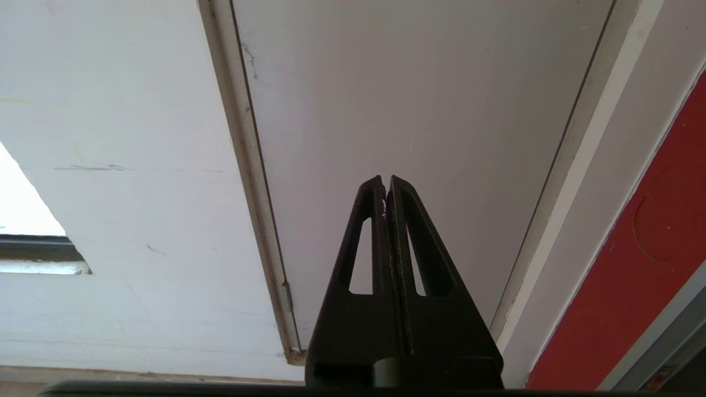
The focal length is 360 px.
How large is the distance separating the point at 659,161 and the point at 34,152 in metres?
1.016

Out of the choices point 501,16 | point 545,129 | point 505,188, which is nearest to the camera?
point 501,16

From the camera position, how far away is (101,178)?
2.137 ft

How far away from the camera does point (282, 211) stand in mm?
708

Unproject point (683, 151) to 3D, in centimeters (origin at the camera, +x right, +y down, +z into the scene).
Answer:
(44.3, -7.2, 48.7)

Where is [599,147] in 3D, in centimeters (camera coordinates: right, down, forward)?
(36.7, -8.5, 54.1)

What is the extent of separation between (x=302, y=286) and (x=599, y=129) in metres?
0.655

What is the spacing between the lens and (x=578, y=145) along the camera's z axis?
0.576 m

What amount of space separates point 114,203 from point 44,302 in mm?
495

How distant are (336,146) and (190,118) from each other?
0.769ft

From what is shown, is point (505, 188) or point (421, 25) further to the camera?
point (505, 188)

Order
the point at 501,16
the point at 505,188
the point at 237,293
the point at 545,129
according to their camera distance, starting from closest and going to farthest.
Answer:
1. the point at 501,16
2. the point at 545,129
3. the point at 505,188
4. the point at 237,293

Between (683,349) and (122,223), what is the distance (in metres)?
0.989

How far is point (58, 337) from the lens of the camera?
3.397ft

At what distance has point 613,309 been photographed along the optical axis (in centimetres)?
62.0

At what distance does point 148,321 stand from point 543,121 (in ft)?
3.349

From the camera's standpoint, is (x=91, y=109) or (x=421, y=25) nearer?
(x=421, y=25)

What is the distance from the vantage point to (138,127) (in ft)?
1.904

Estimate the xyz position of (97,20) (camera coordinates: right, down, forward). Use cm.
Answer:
(-35.0, -24.9, 48.5)

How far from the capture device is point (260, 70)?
539mm

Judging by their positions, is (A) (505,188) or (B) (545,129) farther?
(A) (505,188)

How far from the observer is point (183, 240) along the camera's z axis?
0.737 m

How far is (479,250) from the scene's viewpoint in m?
0.733
